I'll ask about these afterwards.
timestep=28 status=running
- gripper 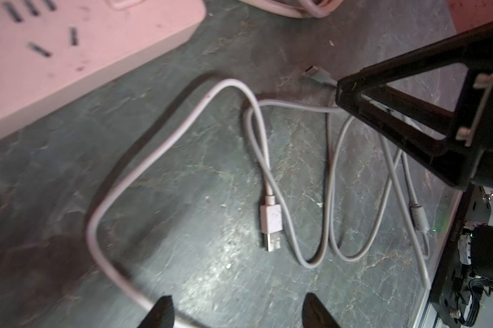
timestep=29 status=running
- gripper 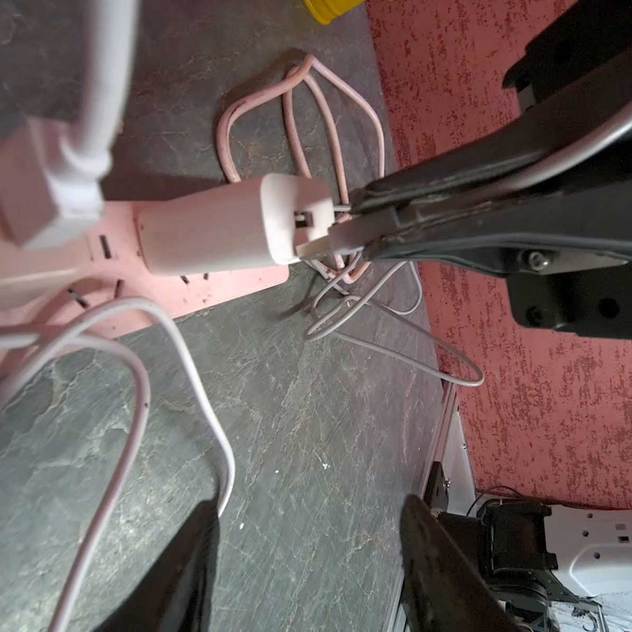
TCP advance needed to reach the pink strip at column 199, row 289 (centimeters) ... 8.1
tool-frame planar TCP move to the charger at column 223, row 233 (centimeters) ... 2.7 left, then 5.9 up
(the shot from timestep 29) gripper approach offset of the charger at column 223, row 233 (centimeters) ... 4.8
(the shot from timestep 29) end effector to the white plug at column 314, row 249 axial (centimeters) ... 4.6
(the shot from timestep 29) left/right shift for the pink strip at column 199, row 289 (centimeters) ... 4.8 left
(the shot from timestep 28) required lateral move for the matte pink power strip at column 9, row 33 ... left
